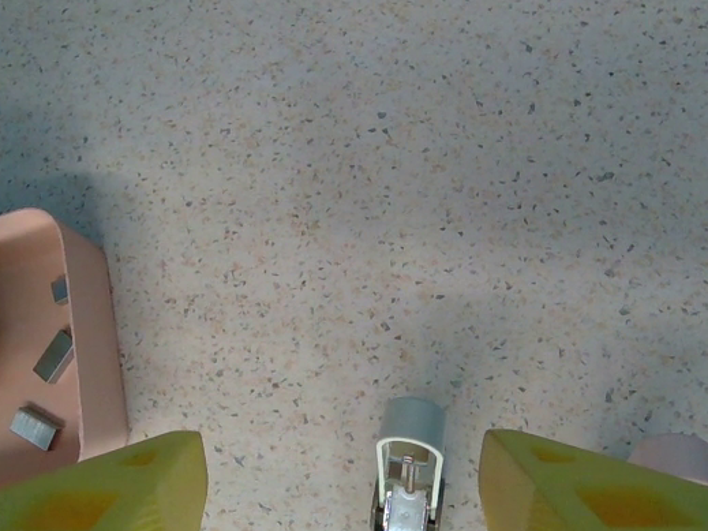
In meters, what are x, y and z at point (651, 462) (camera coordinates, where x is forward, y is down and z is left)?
(0.165, 0.060, -0.090)

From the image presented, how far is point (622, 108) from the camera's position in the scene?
249mm

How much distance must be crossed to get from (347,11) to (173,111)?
109 millimetres

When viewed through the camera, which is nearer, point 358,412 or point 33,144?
point 358,412

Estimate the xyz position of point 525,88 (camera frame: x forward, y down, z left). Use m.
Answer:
(0.259, -0.085, -0.083)

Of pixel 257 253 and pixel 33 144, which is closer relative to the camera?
pixel 257 253

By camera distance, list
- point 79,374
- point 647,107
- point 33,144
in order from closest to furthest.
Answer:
point 79,374, point 647,107, point 33,144

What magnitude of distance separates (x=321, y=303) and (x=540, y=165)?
0.121 m

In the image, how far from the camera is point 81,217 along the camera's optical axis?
0.944 ft

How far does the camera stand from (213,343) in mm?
260

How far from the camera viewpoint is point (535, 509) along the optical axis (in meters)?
0.070

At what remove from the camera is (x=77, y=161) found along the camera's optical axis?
0.295 metres

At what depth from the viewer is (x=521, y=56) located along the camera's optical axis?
26.2cm

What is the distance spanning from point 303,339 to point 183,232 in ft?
0.282

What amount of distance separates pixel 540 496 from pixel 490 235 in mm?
189

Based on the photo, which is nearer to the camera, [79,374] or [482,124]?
[79,374]

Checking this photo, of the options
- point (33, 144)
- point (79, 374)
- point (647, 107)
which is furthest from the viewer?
point (33, 144)

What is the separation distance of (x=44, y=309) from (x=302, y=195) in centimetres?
15.1

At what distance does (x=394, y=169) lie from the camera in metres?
0.262

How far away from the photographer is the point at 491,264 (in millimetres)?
245

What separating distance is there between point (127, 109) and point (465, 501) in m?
0.266

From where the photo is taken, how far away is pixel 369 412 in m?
0.242

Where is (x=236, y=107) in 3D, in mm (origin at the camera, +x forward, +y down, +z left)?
(284, -85, 63)
